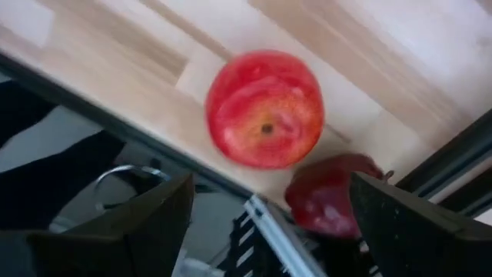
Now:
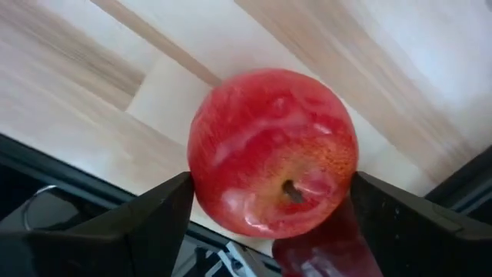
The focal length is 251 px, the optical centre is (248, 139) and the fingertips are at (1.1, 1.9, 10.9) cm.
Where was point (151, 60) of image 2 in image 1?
[191, 49]
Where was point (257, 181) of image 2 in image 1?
[243, 122]
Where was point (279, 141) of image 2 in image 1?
[256, 96]
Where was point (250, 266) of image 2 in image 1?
[272, 215]
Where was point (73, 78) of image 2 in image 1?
[140, 64]
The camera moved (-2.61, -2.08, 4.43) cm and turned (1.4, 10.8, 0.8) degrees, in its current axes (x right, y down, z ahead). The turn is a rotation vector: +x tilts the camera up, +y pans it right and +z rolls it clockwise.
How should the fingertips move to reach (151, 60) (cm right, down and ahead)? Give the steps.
In image 1: (191, 49)
Lens distortion: small
Without the rotation = (191, 49) rotated by (-1.4, -10.8, -0.8) degrees = (138, 52)
Parallax in x = 138 − 151 = -13 px
Pixels from centre = 138 − 248 = -110 px
Depth = (focal length × move right − pixels from centre × move ahead) ÷ parallax = (251 × (-2.61) − (-110) × 4.43) ÷ (-13) = (-655.11 − (-487.3)) ÷ (-13) = -167.81 ÷ (-13) = 12.9 cm
Right of the camera = (x − centre x) × depth ÷ focal length = (151 − 248) × 12.9 ÷ 251 = -5.0 cm
Down from the camera = (y − centre y) × depth ÷ focal length = (60 − 139) × 12.9 ÷ 251 = -4.1 cm
From the fingertips = (right, down, depth) − fingertips = (-5.0, -4.1, 12.9) − (1.1, 1.9, 10.9) = (-6.1, -6.0, 2.0) cm
Between the fingers? no
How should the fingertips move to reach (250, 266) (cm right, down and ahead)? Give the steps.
In image 1: (272, 215)
Lens distortion: small
Without the rotation = (272, 215) rotated by (-1.4, -10.8, -0.8) degrees = (226, 222)
Parallax in y = 222 − 266 = -44 px
Pixels from centre = 222 − 139 = 83 px
Depth = (focal length × move down − pixels from centre × move ahead) ÷ parallax = (251 × (-2.08) − 83 × 4.43) ÷ (-44) = (-522.08 − 367.69) ÷ (-44) = -889.77 ÷ (-44) = 20.2 cm
Right of the camera = (x − centre x) × depth ÷ focal length = (250 − 248) × 20.2 ÷ 251 = 0.2 cm
Down from the camera = (y − centre y) × depth ÷ focal length = (266 − 139) × 20.2 ÷ 251 = 10.2 cm
From the fingertips = (right, down, depth) − fingertips = (0.2, 10.2, 20.2) − (1.1, 1.9, 10.9) = (-0.9, 8.3, 9.3) cm
Between the fingers? no
